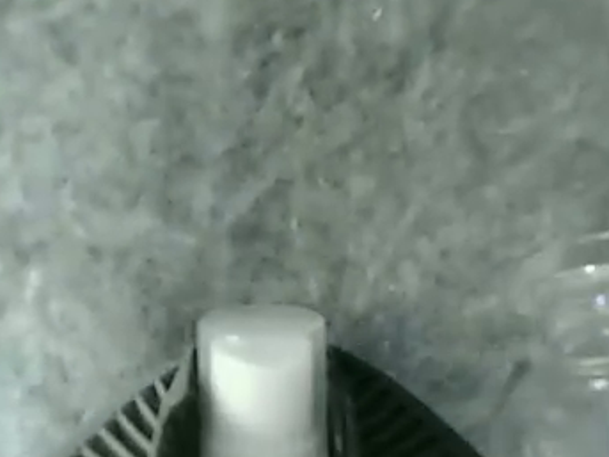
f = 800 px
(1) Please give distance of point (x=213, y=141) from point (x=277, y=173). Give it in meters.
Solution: 0.011 meters
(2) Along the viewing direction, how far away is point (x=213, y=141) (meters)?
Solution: 0.124 meters
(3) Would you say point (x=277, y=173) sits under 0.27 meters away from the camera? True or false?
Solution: true
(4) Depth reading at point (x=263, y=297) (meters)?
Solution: 0.129 meters
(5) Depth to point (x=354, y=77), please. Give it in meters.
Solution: 0.122 meters
